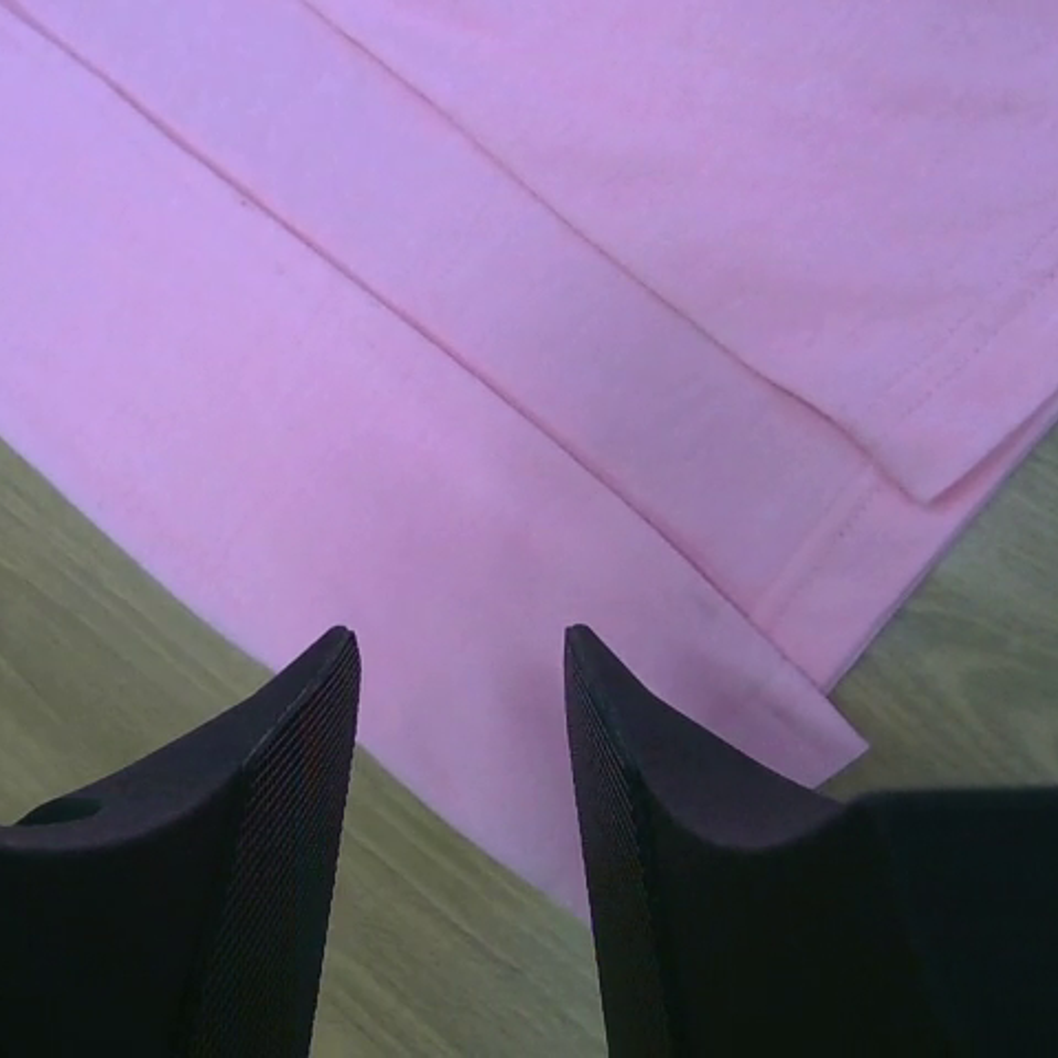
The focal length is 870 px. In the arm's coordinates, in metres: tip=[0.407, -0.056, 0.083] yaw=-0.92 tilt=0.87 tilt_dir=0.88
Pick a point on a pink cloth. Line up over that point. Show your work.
Pink cloth: at (457, 329)
Going straight down, the gripper lands at: (540, 605)
Error right in the image ≈ -0.020 m
Error up in the image ≈ 0.068 m
Image right, in the arm's axes = (cos(yaw), sin(yaw)) = (cos(-0.92), sin(-0.92)) = (0.606, -0.796)
Image up, in the arm's axes = (-sin(yaw), cos(yaw)) = (0.796, 0.606)
Move = error right × image right + error up × image up = -0.020 × (0.606, -0.796) + 0.068 × (0.796, 0.606) = (0.042, 0.057) m
New position = tip + move = (0.407, -0.056) + (0.042, 0.057) = (0.449, 0.001) m
Distance to move = √(0.042² + 0.057²) = 0.071 m
Lined up already (within 0.02 m)? 0.071 ≥ 0.02, so no
